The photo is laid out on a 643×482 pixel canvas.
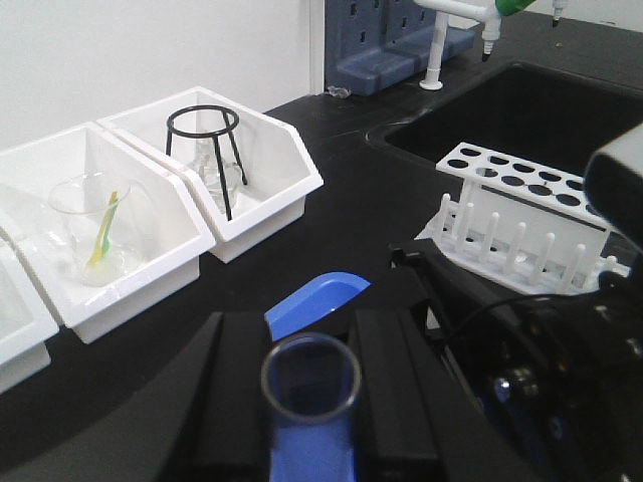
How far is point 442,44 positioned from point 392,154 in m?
0.310

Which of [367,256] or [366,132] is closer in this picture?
[367,256]

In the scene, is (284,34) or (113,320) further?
(284,34)

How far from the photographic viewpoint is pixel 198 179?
1.669 feet

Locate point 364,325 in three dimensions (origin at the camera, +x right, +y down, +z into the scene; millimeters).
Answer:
(11, 23, 111)

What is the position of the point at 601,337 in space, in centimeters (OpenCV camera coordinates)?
(8.2, 3.3, 14.4)

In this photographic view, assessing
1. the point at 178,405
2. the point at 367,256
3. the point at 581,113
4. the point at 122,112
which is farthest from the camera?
the point at 581,113

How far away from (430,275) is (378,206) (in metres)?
0.464

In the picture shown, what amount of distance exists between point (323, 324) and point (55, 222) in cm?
50.4

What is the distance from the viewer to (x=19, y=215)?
1.844ft

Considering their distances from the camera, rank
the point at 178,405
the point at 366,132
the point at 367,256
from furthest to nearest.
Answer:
the point at 366,132 > the point at 367,256 > the point at 178,405

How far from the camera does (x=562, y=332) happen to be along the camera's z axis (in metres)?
0.148

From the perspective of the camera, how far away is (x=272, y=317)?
0.461m

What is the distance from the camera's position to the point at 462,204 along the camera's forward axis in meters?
0.559

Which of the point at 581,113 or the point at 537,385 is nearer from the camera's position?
the point at 537,385

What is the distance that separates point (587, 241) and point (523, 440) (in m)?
0.398

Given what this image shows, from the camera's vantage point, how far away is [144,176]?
528 millimetres

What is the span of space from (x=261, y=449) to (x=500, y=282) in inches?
20.28

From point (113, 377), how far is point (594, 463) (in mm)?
409

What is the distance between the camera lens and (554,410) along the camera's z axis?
0.489 feet

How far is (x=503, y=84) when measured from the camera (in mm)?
1082

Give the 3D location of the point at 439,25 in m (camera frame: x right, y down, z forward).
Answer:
(0.232, -0.363, 0.922)

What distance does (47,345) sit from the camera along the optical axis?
1.553 feet
